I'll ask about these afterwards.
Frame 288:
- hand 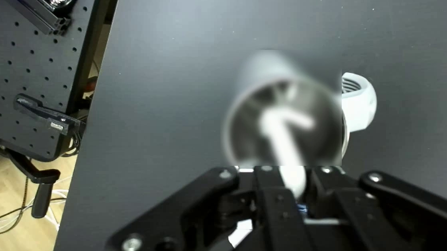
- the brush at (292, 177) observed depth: 13.8 centimetres
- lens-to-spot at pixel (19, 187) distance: 144.8 centimetres
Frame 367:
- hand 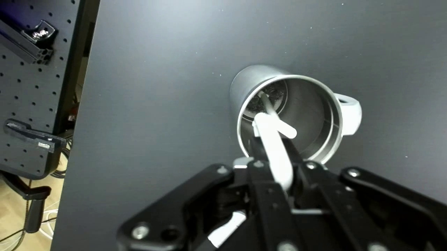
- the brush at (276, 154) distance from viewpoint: 14.4 centimetres
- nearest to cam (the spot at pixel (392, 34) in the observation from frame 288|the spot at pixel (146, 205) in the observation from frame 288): the spot at pixel (392, 34) in the observation from frame 288
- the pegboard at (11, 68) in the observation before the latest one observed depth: 45.0 centimetres
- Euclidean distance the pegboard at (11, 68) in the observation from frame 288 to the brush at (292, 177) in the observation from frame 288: 48.7 centimetres
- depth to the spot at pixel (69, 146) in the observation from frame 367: 51.3 centimetres
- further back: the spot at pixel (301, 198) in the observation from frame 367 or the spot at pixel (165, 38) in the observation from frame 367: the spot at pixel (165, 38) in the observation from frame 367
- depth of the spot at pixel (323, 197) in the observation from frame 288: 11.1 centimetres
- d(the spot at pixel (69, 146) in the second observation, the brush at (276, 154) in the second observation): 50.3 centimetres
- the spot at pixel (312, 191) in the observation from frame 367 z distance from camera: 10.8 centimetres
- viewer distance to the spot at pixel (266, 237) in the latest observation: 7.3 centimetres
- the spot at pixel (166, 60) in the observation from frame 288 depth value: 42.7 centimetres
